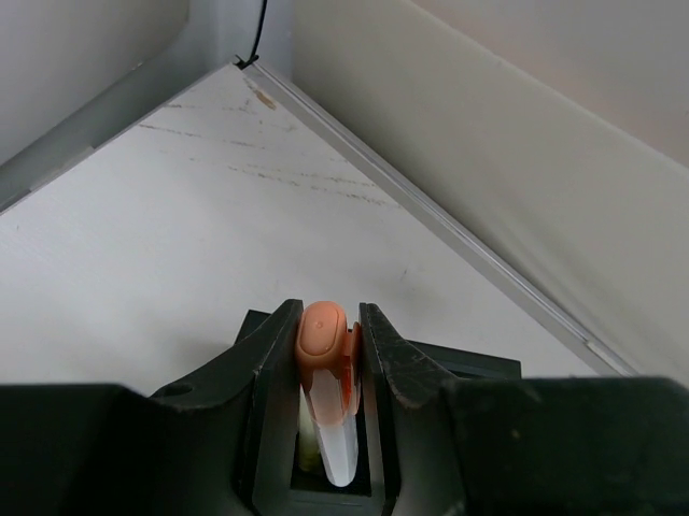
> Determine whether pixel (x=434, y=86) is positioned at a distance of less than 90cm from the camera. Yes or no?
Yes.
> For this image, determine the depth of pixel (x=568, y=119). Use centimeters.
33.7cm.
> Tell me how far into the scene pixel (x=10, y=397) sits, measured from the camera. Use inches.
1.3in.
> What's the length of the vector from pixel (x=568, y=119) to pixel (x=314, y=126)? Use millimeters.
256mm.
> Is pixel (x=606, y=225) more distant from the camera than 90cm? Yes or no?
No.
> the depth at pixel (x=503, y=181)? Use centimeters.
42.2cm.
